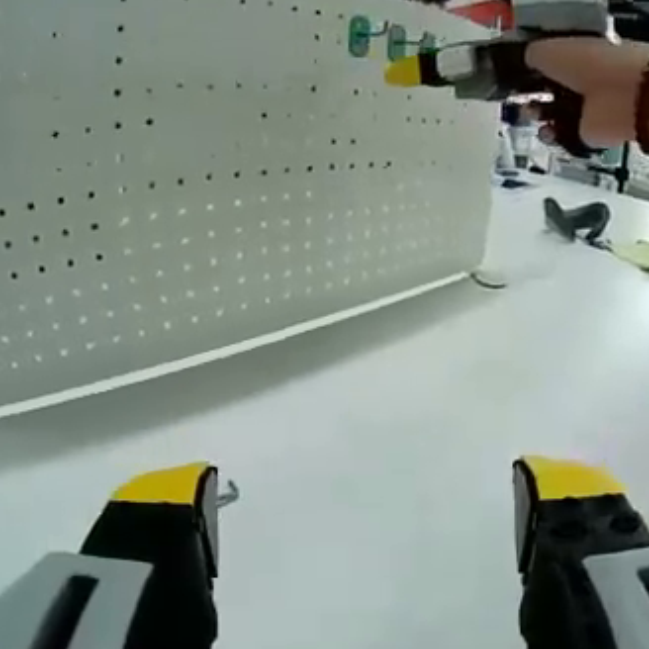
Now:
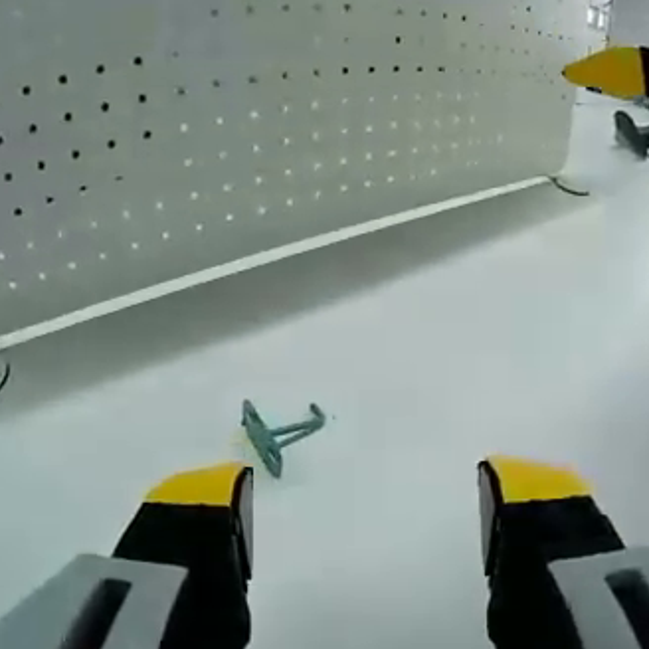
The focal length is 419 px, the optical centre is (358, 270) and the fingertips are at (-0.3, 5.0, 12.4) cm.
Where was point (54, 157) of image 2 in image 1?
[25, 269]
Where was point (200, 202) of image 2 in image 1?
[143, 312]
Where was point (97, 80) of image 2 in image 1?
[60, 209]
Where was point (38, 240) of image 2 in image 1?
[11, 335]
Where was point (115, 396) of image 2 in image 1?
[84, 465]
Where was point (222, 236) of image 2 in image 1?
[162, 340]
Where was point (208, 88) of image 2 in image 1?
[152, 219]
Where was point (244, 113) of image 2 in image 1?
[182, 240]
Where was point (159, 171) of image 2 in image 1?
[112, 286]
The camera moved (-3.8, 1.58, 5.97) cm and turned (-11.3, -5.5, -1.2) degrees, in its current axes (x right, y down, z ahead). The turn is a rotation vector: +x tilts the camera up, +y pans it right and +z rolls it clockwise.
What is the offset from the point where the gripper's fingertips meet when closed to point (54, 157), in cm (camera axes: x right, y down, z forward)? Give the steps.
Same point in image 1: (25, 269)
Lens distortion: too large to triangulate
Depth ≈ 21.4 cm
Right of the camera ≈ -19.9 cm
Down from the camera ≈ -7.4 cm
Offset = (right, down, depth) - fingertips = (-19.9, -7.4, 21.4) - (-0.3, 5.0, 12.4) = (-19.6, -12.4, 9.0) cm
Between the fingers? no
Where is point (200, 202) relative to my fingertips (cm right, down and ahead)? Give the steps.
Same point in image 1: (143, 312)
Lens distortion: too large to triangulate
Depth ≈ 29.5 cm
Right of the camera ≈ -11.8 cm
Down from the camera ≈ -5.0 cm
Offset = (right, down, depth) - fingertips = (-11.8, -5.0, 29.5) - (-0.3, 5.0, 12.4) = (-11.5, -10.0, 17.1) cm
Between the fingers? no
